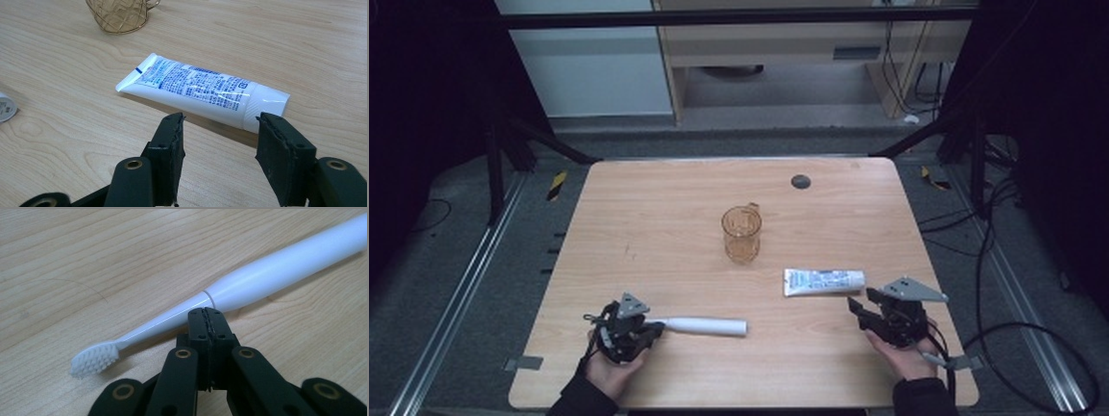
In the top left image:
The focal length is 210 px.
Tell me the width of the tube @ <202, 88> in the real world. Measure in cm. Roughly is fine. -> About 4 cm
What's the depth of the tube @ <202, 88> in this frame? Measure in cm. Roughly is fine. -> About 17 cm
